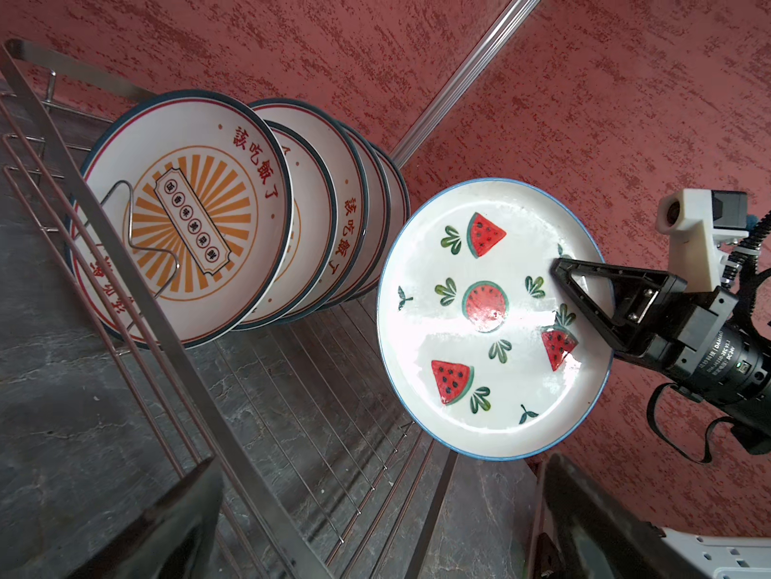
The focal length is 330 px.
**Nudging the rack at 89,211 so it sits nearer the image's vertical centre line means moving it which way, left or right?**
Right

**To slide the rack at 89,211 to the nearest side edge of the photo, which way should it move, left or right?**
Left

